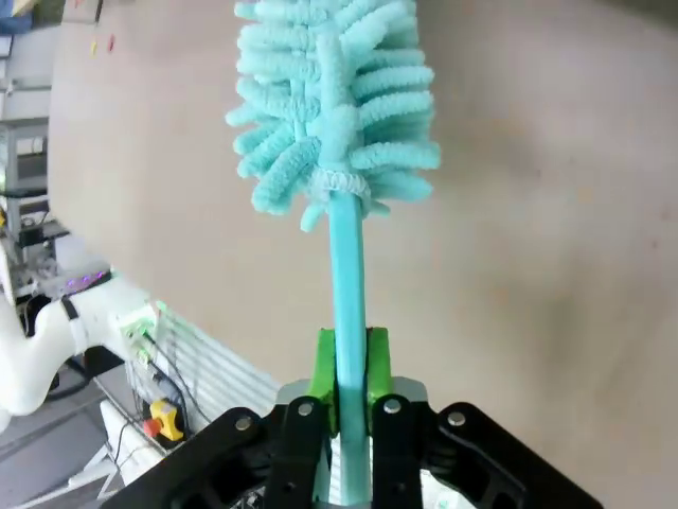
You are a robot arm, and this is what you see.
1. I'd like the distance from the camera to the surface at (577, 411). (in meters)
0.248 m
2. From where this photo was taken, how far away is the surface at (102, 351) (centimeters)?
187.6 cm
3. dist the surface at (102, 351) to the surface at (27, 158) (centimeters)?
137.2 cm
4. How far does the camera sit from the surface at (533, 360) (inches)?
10.3 in
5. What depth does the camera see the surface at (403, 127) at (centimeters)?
11.2 cm
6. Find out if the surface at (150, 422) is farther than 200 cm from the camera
No
